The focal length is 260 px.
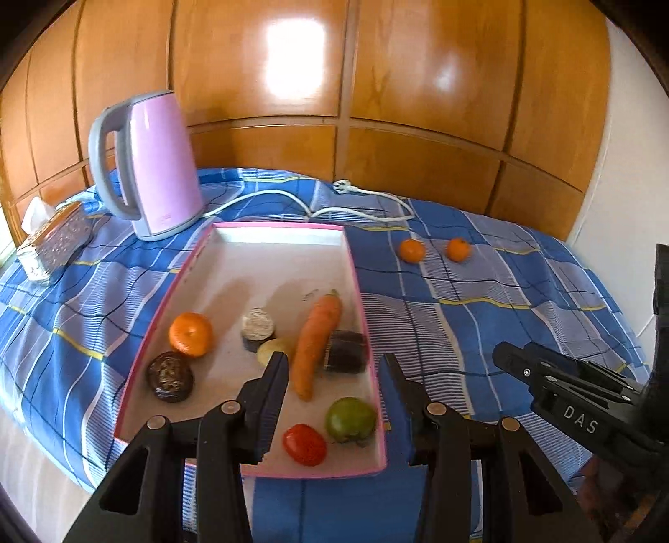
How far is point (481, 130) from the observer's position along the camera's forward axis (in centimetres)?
41.5

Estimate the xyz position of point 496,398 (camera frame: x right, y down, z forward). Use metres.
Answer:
(0.156, 0.102, 0.191)

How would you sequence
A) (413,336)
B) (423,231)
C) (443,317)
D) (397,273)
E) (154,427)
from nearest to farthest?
(154,427) < (413,336) < (443,317) < (397,273) < (423,231)

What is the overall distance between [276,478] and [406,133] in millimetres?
588

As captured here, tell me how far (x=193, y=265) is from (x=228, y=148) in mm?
347

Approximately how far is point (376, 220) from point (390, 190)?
170mm

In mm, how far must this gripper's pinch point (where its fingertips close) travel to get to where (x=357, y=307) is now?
110

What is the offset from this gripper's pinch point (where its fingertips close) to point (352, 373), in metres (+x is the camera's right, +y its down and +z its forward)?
(0.016, 0.029, 0.063)

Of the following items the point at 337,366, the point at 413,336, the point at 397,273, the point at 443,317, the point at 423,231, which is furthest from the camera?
the point at 423,231

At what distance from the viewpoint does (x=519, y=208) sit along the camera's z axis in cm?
53.2

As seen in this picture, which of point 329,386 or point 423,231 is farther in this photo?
point 423,231

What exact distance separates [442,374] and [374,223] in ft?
0.907

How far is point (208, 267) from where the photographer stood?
0.294m

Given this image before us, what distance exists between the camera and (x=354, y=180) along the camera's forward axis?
52.4 centimetres

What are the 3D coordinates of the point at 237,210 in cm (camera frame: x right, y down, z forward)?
(-17.0, -14.5, 42.2)

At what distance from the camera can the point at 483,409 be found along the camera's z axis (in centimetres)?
18.4

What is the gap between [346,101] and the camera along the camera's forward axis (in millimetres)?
408

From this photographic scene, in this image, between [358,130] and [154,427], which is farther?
[358,130]

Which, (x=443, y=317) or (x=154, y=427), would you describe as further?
(x=443, y=317)

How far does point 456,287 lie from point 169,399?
347 mm

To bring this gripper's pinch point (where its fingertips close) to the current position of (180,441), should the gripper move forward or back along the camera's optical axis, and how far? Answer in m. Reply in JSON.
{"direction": "back", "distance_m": 0.067}

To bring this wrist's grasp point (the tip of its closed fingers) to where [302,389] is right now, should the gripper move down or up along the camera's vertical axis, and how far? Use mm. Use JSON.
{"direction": "down", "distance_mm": 40}

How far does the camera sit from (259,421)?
0.075 meters

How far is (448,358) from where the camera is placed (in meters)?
0.227

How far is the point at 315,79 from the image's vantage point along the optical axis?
1.225ft

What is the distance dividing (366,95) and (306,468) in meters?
0.572

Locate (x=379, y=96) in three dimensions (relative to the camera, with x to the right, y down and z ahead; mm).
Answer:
(94, -386, 394)
